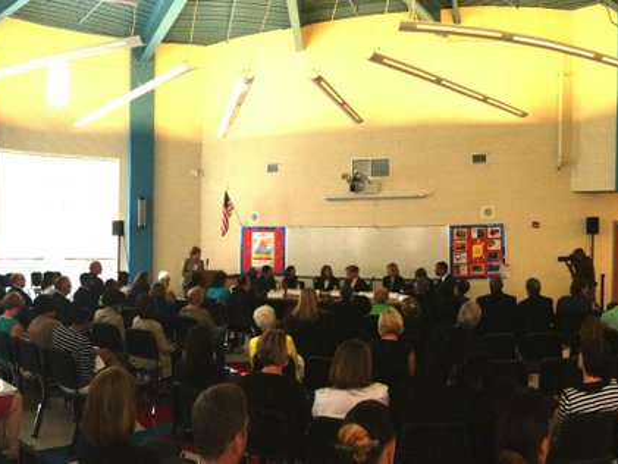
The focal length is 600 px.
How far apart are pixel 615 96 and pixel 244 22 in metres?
8.17

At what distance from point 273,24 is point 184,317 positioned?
925cm

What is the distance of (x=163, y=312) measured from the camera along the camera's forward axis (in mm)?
7842

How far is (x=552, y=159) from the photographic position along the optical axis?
12.0m

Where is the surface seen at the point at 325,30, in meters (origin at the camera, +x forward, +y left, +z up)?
(13.54, -0.37, 4.58)

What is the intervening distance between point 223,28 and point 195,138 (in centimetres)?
278

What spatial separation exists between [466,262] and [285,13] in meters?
6.77

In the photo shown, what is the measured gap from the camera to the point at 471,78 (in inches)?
485

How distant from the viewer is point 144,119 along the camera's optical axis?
580 inches

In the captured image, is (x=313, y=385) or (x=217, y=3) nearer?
(x=313, y=385)

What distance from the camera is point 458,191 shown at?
12.5 meters

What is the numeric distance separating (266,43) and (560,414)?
480 inches

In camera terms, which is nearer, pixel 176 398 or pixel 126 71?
pixel 176 398

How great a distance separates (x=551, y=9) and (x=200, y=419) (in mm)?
12191

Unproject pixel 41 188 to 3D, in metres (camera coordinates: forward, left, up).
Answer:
(14.11, 6.19, 1.01)

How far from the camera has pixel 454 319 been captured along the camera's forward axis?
7.91 m

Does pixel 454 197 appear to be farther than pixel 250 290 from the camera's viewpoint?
Yes

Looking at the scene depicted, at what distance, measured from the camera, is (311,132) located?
13766mm

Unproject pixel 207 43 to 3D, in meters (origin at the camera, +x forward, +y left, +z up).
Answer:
(15.06, 2.53, 4.73)

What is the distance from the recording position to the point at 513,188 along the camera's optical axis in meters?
12.2

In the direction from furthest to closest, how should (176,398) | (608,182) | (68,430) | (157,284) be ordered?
(608,182) > (157,284) > (68,430) > (176,398)

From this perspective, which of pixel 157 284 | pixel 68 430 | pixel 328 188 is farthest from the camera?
pixel 328 188

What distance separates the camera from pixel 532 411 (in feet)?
8.59
